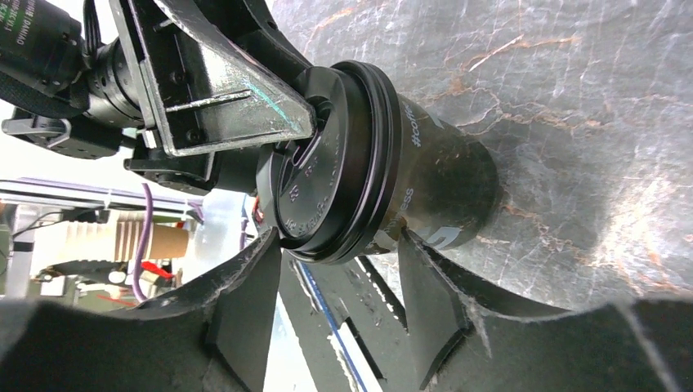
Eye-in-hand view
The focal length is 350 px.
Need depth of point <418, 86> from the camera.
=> Somewhere near 24.9 cm.
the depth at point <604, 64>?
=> 15.1 cm.
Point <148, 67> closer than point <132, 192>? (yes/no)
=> yes
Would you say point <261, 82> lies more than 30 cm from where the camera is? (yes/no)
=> no
